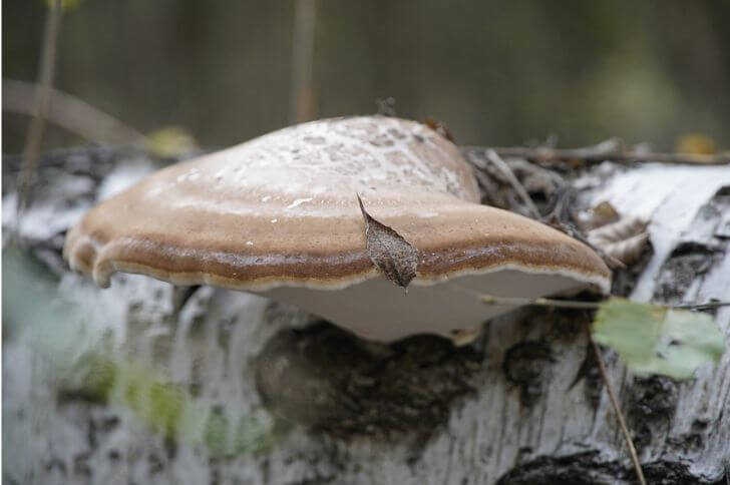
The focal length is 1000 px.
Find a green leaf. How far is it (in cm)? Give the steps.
Location: (658, 337)
Edges: (594, 323), (724, 351)
Apparent size = sqrt((724 - 594)**2 + (351 - 323)**2) = 133 px
Real size ~ 3.5 cm
Depth = focal length * real size / apparent size = 1000 * 3.5 / 133 = 26.3 cm
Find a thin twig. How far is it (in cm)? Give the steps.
Location: (601, 156)
Edges: (462, 148), (729, 160)
Apparent size = sqrt((729 - 462)**2 + (160 - 148)**2) = 267 px
Real size ~ 9.9 cm
Depth = focal length * real size / apparent size = 1000 * 9.9 / 267 = 37.1 cm
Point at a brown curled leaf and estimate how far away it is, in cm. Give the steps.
Location: (389, 251)
Edges: (357, 195), (410, 281)
Apparent size = sqrt((410 - 357)**2 + (281 - 195)**2) = 101 px
Real size ~ 2.4 cm
Depth = focal length * real size / apparent size = 1000 * 2.4 / 101 = 23.8 cm
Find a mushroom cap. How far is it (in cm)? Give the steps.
Location: (321, 228)
Edges: (88, 212), (602, 261)
Apparent size = sqrt((602 - 88)**2 + (261 - 212)**2) = 516 px
Real size ~ 13.7 cm
Depth = focal length * real size / apparent size = 1000 * 13.7 / 516 = 26.6 cm
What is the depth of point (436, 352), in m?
0.318
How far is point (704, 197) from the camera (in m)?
0.322
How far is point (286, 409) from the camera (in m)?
0.328
